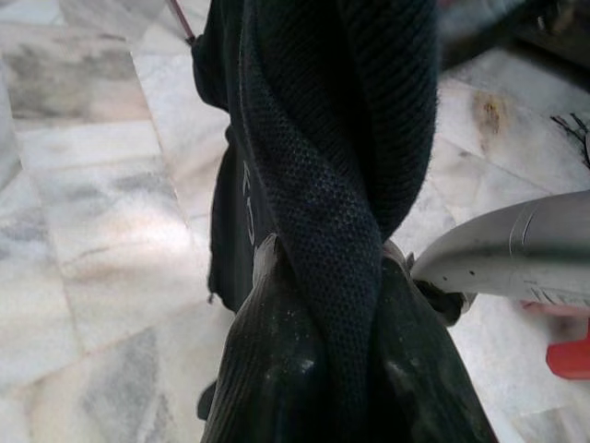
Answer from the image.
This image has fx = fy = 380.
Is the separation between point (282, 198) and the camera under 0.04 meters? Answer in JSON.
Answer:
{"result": false}
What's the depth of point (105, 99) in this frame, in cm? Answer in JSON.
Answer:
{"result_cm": 95.3}
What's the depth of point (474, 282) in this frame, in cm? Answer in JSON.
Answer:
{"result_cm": 39.7}
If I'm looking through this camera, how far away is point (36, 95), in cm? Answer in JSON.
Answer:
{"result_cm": 93.0}
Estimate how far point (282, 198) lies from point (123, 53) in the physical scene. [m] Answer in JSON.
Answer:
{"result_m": 1.163}
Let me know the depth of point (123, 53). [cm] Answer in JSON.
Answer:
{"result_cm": 101.5}
